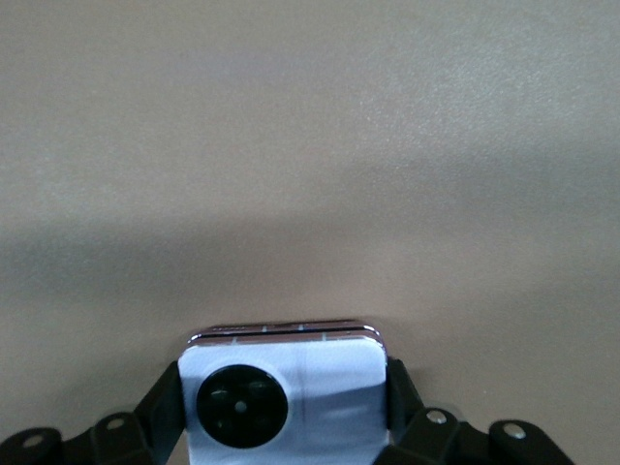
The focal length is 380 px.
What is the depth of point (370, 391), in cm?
13.3
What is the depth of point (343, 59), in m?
0.131
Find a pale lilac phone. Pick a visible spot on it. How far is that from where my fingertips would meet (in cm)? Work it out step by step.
Where the fingertips would meet: pixel (287, 370), depth ≈ 16.4 cm
Pale lilac phone: pixel (286, 397), depth ≈ 13.2 cm
Forward = object depth - fingertip depth = 13.2 - 16.4 = -3.2 cm
Right of the fingertips ≈ 0.2 cm
Down from the fingertips ≈ -0.2 cm
Total distance = √(forward² + right² + down²) = √((-3.2)² + 0.2² + (-0.2)²) = 3.2 cm
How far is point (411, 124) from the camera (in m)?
0.134
